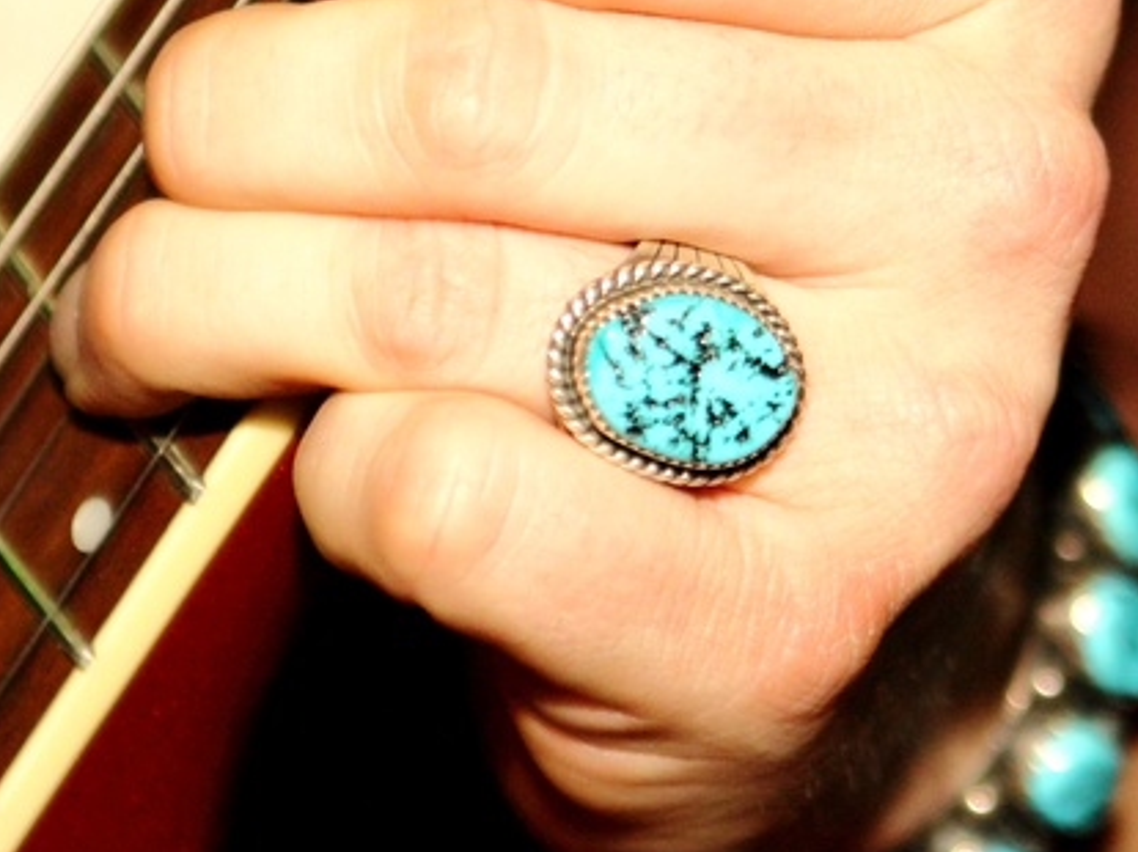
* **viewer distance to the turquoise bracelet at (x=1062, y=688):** 0.306 m
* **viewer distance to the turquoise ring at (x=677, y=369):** 0.204 m
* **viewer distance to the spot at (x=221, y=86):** 0.212 m
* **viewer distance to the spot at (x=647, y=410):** 0.204 m
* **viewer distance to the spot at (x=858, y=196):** 0.212 m
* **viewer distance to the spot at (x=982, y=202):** 0.216 m
